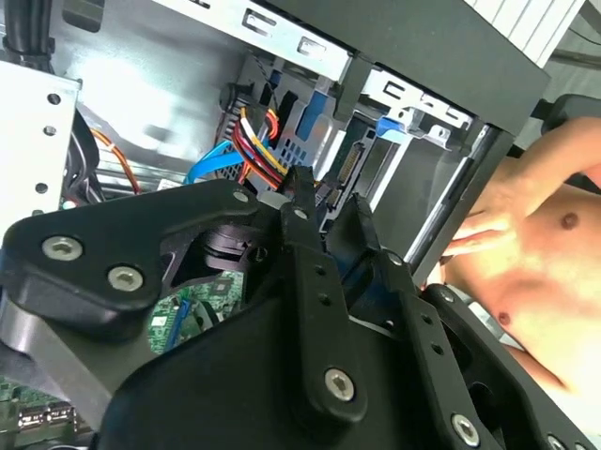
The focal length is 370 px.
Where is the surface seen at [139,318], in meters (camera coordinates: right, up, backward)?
(-0.028, -0.017, -0.065)

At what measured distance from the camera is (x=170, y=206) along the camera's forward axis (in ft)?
0.30

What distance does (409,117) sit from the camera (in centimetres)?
19.0

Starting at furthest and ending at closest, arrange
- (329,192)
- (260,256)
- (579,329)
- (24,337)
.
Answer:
(579,329)
(329,192)
(260,256)
(24,337)

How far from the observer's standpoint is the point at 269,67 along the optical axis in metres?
0.26

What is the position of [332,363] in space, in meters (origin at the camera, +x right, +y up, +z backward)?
(0.006, -0.025, -0.066)

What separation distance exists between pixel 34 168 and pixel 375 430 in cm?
12.4

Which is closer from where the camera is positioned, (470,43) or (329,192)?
(470,43)

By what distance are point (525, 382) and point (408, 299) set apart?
3.4 centimetres

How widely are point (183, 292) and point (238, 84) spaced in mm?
204

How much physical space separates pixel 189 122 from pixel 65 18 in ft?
0.67

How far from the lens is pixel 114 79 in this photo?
255 mm

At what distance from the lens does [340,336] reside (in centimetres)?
7.4

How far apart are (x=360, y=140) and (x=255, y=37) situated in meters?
0.08

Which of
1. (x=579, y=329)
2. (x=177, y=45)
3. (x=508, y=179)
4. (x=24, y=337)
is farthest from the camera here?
(x=579, y=329)

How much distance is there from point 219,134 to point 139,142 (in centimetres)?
6.1

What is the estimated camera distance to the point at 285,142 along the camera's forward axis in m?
0.23

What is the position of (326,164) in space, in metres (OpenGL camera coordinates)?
(0.014, 0.031, -0.196)

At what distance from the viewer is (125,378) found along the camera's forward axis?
0.201ft

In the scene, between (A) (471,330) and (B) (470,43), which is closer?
(A) (471,330)

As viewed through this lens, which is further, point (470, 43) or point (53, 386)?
point (470, 43)

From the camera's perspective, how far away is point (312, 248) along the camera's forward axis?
4.08 inches

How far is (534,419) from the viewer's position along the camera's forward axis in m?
0.08
